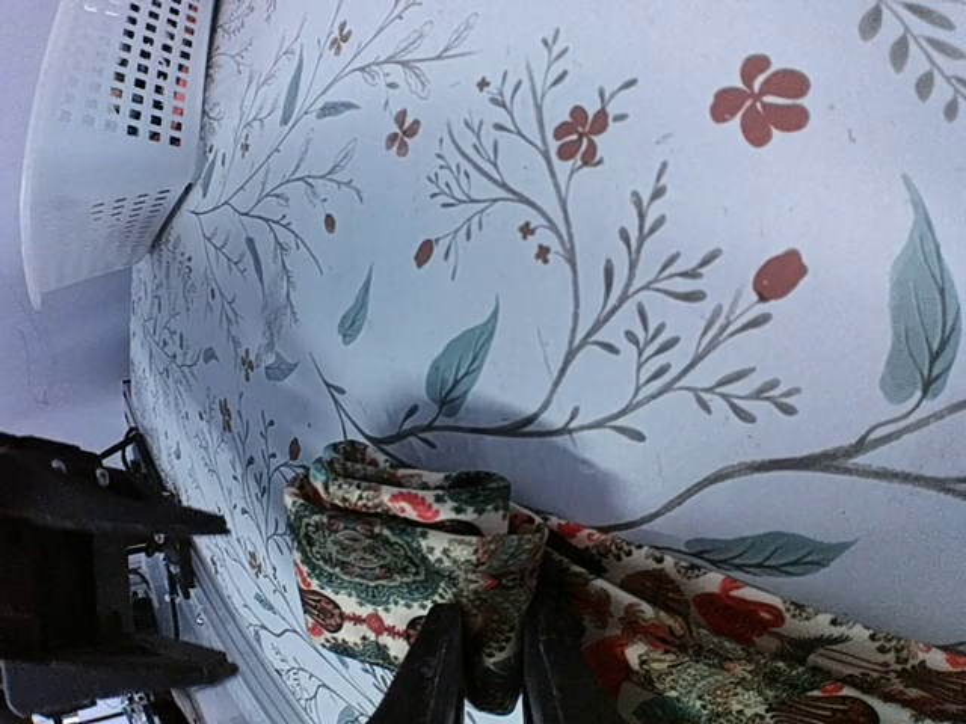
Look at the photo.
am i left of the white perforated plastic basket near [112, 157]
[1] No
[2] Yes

[1] No

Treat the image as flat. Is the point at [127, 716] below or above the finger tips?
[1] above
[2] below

[2] below

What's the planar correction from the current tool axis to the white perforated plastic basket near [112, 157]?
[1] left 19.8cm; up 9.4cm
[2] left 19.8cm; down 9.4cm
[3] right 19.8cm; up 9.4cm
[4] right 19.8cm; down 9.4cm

[1] left 19.8cm; up 9.4cm

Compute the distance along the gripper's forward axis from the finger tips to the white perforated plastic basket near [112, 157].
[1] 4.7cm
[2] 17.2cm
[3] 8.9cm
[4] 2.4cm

[2] 17.2cm

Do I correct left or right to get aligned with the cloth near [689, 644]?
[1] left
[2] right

[2] right

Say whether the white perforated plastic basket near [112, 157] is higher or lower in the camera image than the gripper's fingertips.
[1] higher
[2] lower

[1] higher

